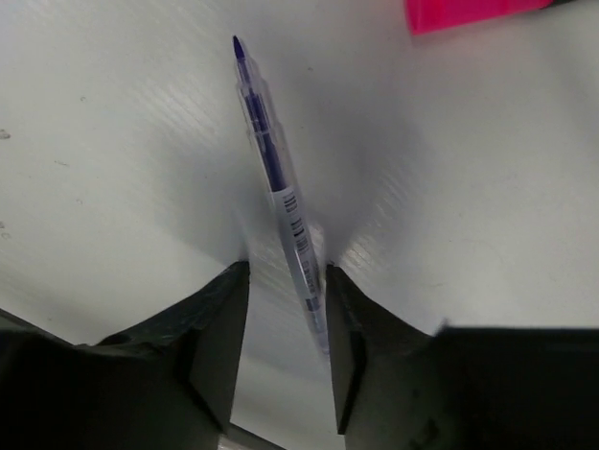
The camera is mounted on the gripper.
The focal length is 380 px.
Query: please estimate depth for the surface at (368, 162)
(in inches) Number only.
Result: 4.9
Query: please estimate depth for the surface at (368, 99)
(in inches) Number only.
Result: 4.5
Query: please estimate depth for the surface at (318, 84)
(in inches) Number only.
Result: 4.4
